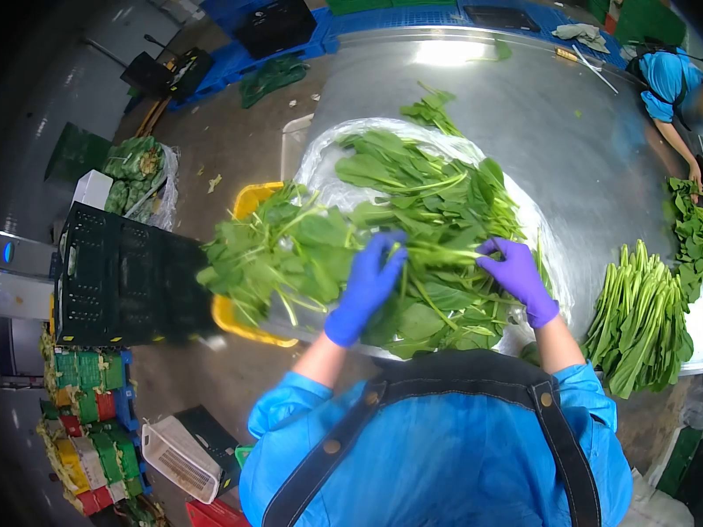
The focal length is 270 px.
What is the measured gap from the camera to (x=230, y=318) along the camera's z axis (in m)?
0.957

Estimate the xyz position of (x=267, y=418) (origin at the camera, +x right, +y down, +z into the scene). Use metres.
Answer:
(-0.121, 0.213, 0.321)

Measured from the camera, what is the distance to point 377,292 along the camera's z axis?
1.128 ft

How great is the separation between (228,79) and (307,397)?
2668mm

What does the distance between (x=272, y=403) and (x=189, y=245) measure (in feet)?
4.697

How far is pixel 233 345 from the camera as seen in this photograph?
158.5 cm

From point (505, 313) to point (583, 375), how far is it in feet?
0.712

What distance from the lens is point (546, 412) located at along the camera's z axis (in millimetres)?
179

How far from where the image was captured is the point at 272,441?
7.80 inches

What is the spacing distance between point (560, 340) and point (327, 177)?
61.9 cm

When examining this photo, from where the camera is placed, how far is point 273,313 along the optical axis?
2.158 feet

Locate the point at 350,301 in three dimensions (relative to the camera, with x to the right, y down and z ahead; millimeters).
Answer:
(-1, 49, 349)

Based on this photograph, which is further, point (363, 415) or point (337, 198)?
point (337, 198)

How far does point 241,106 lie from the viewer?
1696 millimetres

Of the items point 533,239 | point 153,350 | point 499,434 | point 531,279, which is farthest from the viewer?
point 153,350

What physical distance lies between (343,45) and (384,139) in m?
0.557

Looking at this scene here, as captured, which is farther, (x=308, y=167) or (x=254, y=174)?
(x=254, y=174)

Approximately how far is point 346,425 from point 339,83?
857 millimetres

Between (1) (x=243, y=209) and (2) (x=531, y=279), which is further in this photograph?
(1) (x=243, y=209)

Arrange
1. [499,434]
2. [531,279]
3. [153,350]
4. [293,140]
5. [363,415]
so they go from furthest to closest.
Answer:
[153,350] > [293,140] > [531,279] > [363,415] > [499,434]

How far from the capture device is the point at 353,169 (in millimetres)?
618

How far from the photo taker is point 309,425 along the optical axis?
0.715ft

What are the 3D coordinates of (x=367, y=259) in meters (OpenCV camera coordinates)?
(0.021, -0.006, 0.353)
